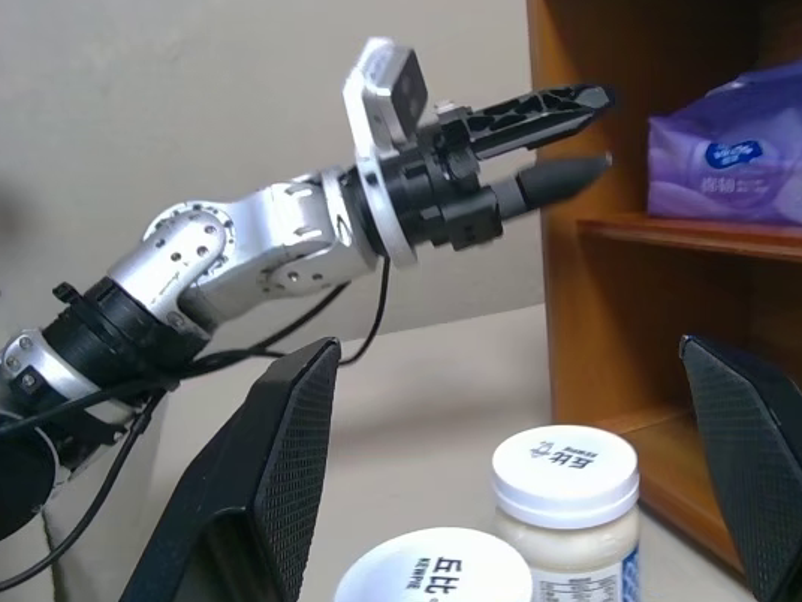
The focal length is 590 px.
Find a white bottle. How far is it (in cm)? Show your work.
Pixel: (566, 479)
Opposite edges: (496, 522), (639, 522)
Size in pixels = 639 - 496 = 143 px
Physical size ≈ 5.4 cm
Distance = focal length * physical size / size in pixels = 590 * 5.4 / 143 = 22.3 cm
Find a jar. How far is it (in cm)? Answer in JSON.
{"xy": [433, 571], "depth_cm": 17.5}
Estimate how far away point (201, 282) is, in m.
0.29
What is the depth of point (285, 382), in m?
0.09
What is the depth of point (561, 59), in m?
0.34
